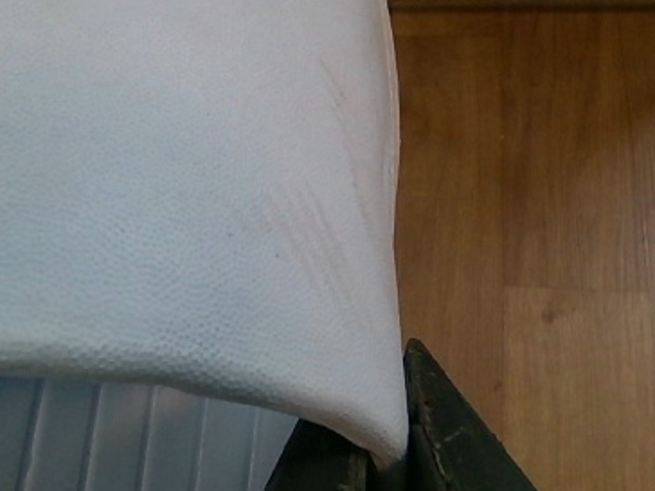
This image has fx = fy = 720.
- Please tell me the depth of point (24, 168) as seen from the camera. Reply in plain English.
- The depth is 2.5in.
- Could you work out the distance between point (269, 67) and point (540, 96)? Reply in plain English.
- About 21.9in, straight-line.
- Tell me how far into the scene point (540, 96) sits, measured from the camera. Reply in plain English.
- It's 23.5in away.
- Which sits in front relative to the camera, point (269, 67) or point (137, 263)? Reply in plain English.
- Point (137, 263) is in front.
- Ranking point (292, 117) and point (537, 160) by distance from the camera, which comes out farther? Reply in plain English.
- point (537, 160)
